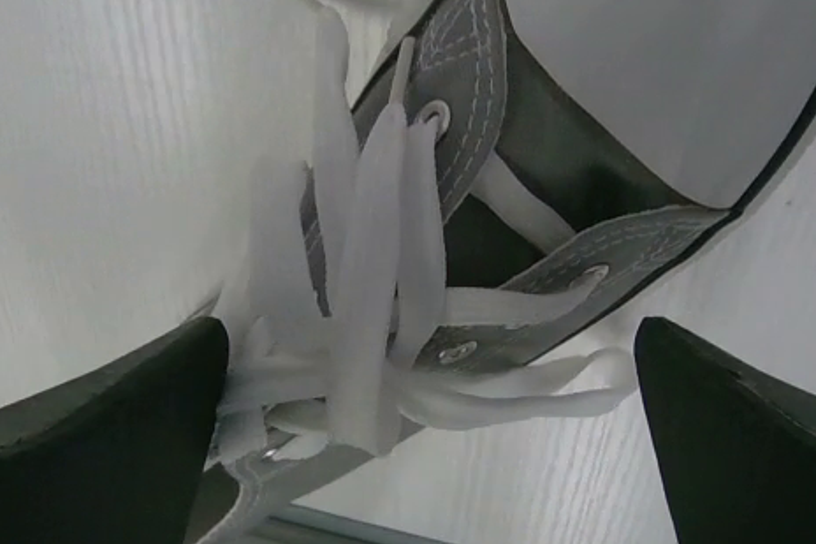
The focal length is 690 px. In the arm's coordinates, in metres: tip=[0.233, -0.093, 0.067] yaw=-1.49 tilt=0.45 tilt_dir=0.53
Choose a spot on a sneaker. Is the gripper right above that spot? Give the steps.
Sneaker: pixel (373, 328)
Where the gripper would land: (429, 329)
Gap right in the image ≈ -0.005 m
Gap up in the image ≈ 0.014 m
Image right, in the arm's axes = (cos(yaw), sin(yaw)) = (cos(-1.49), sin(-1.49)) = (0.081, -0.997)
Image up, in the arm's axes = (-sin(yaw), cos(yaw)) = (0.997, 0.081)
Move = gap right × image right + gap up × image up = -0.005 × (0.081, -0.997) + 0.014 × (0.997, 0.081) = (0.014, 0.006) m
New position = tip + move = (0.233, -0.093) + (0.014, 0.006) = (0.247, -0.087) m
Length of the move = √(0.014² + 0.006²) = 0.015 m
Lined up (within 0.02 m)? 0.015 < 0.02, so yes
